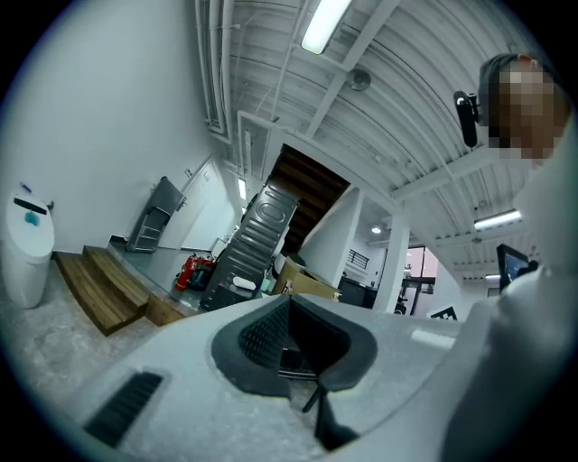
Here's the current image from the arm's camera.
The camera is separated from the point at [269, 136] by 1.8 m.
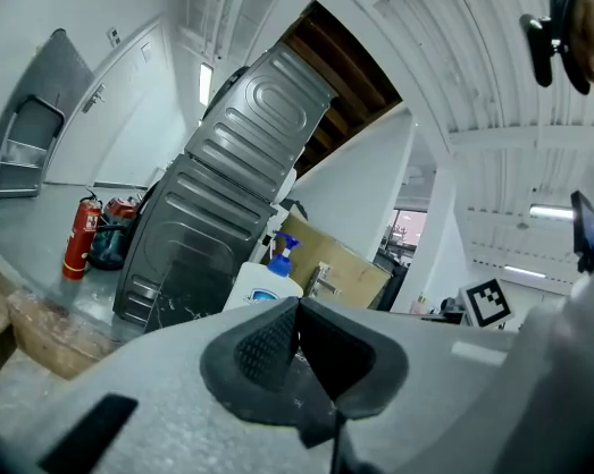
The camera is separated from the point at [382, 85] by 1.2 m.
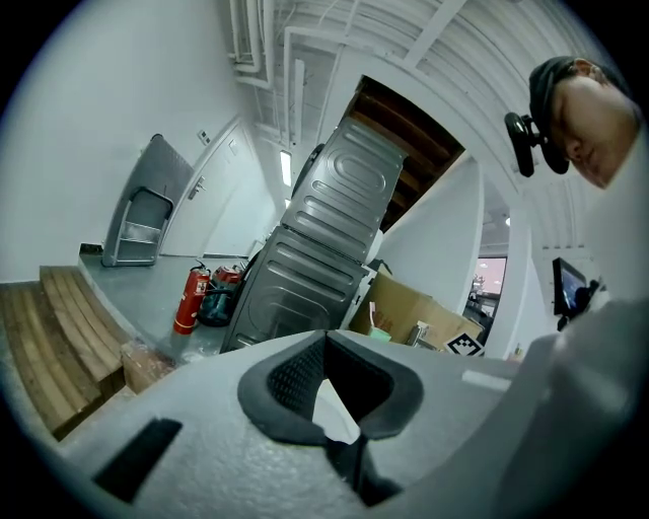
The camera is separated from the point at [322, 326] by 0.7 m.
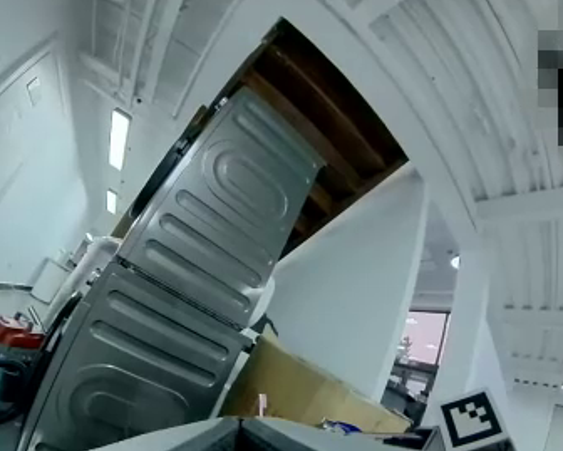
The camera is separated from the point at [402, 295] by 1.4 m.
